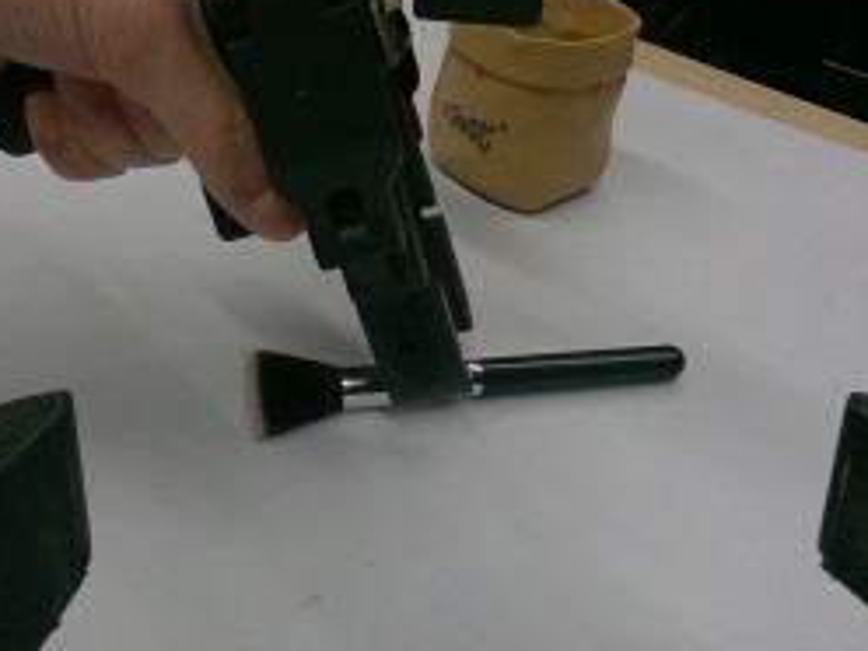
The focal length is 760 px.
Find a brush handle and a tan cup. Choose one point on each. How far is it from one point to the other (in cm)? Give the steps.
Brush handle: pixel (621, 365), depth ≈ 25.5 cm
Tan cup: pixel (530, 82), depth ≈ 29.8 cm
Difference across the image ≈ 11.4 cm
Depth difference = 29.8 - 25.5 = 4.3 cm
Straight-line distance = √(difference across the image² + depth difference²) = √(11.4² + 4.3²) = 12.2 cm
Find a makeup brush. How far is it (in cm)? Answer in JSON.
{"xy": [302, 390], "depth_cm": 23.8}
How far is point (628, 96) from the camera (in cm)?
43.5
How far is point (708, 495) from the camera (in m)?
0.23
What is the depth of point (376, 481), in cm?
22.7
